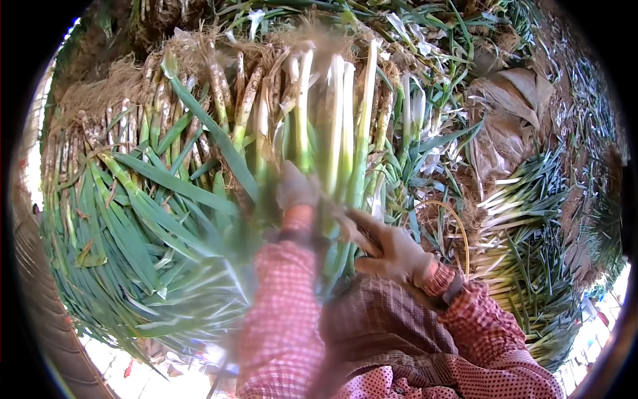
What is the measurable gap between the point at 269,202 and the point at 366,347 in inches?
15.90

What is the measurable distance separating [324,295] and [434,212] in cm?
67.6

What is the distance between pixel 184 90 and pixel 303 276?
48.6cm

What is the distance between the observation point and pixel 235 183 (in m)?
0.43

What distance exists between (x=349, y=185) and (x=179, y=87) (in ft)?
1.58

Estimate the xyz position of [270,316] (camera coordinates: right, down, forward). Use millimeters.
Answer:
(-73, 138, 239)

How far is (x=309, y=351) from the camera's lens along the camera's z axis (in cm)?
21.2

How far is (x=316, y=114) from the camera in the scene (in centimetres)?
48.2

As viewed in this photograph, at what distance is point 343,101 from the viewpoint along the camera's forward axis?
42.4 cm

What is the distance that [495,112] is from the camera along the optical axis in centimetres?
65.6

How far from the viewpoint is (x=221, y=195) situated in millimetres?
445

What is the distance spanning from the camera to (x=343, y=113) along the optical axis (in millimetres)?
429

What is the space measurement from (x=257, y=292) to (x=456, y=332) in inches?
12.90

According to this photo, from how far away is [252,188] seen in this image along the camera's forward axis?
1.473ft

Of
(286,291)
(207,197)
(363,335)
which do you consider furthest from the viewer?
(207,197)

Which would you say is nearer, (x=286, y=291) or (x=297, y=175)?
(x=286, y=291)

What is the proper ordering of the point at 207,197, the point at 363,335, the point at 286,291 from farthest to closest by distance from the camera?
the point at 207,197
the point at 363,335
the point at 286,291

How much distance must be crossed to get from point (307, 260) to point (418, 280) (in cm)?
17.3

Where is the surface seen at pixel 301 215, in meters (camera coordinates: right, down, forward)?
(-0.042, 0.005, 0.357)

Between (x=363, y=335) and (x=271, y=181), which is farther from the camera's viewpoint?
(x=271, y=181)

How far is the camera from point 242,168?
433mm

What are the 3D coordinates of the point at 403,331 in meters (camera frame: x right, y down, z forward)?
(0.163, 0.252, 0.357)
